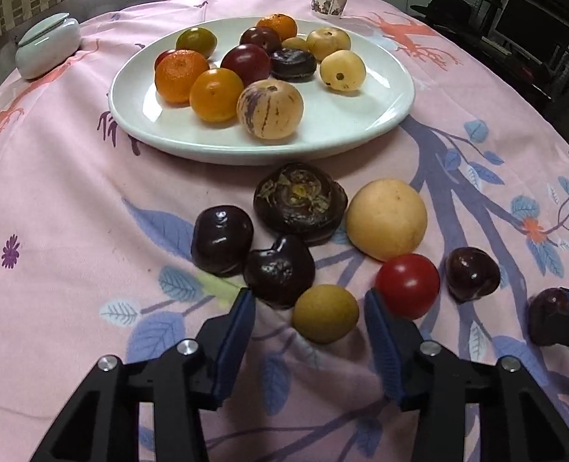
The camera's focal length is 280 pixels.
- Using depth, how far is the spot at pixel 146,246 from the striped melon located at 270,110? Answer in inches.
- 4.0 inches
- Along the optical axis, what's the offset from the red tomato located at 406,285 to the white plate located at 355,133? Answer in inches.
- 1.3 inches
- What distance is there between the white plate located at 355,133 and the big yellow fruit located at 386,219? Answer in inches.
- 2.1 inches
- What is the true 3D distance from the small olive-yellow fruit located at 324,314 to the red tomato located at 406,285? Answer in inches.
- 1.5 inches
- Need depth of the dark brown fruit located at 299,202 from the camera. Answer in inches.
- 5.3 inches
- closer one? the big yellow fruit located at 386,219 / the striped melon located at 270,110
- The big yellow fruit
